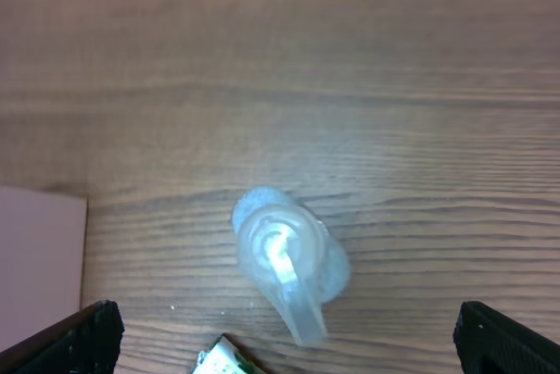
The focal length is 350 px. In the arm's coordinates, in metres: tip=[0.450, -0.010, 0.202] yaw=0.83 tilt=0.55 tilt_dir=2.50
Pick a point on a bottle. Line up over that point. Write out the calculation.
Bottle: at (292, 258)
Spot straight below the gripper: (295, 279)
Offset right in the image ≈ -0.001 m
Offset up in the image ≈ 0.011 m
Image right, in the arm's axes = (cos(yaw), sin(yaw)) = (cos(0.83), sin(0.83)) = (0.675, 0.738)
Image up, in the arm's axes = (-sin(yaw), cos(yaw)) = (-0.738, 0.675)
Move = offset right * image right + offset up * image up = -0.001 * (0.675, 0.738) + 0.011 * (-0.738, 0.675) = (-0.009, 0.007) m
Target = tip + move = (0.450, -0.010) + (-0.009, 0.007) = (0.441, -0.003) m
Length of the move = sqrt((-0.009)^2 + 0.007^2) = 0.011 m
Already lined up (within 0.02 m)? 0.011 < 0.02, so yes
